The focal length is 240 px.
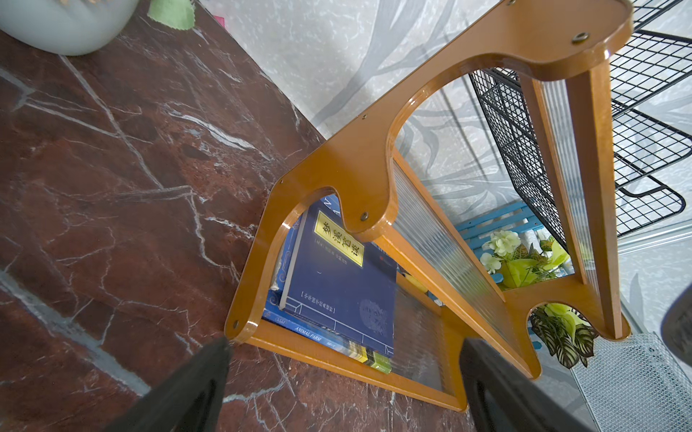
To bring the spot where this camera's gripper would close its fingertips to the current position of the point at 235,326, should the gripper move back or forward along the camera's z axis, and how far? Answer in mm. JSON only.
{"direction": "forward", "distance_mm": 109}

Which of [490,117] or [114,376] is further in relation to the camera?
[490,117]

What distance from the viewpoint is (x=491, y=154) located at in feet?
1.819

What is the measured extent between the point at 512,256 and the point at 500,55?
0.533 meters

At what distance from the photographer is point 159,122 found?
0.785 ft

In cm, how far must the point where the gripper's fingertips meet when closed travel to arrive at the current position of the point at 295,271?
15.3

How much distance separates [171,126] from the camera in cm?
24.8

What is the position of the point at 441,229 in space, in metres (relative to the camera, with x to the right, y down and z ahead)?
(0.126, 0.018, 0.316)

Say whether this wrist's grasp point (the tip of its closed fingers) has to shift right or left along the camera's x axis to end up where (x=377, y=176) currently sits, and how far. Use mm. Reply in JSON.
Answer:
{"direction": "right", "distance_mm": 24}

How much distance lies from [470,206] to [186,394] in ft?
2.354

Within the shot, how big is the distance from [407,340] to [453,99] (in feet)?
1.426

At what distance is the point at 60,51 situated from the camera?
19.1 cm

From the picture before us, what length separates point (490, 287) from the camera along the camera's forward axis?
44.2 cm

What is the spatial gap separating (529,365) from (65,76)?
69.1cm

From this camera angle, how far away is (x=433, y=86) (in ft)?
0.656

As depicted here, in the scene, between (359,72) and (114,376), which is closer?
(114,376)

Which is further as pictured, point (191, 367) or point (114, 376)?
point (114, 376)

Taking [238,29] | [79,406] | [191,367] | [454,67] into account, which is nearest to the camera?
[191,367]

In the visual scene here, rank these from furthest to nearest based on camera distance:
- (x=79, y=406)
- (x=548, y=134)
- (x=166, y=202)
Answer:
(x=548, y=134), (x=166, y=202), (x=79, y=406)

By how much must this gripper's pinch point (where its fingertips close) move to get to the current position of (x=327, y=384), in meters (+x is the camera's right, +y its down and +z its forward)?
(-0.019, 0.130, 0.180)

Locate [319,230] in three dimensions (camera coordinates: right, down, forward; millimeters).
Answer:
(-30, 18, 286)

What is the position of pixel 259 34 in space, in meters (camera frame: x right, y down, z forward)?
(-0.144, -0.285, 0.408)

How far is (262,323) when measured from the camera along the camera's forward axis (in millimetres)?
217

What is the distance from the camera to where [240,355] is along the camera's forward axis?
21.6 centimetres

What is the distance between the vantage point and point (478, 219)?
0.683 metres

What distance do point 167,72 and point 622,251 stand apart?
1087 mm

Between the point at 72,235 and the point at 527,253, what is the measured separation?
782 millimetres
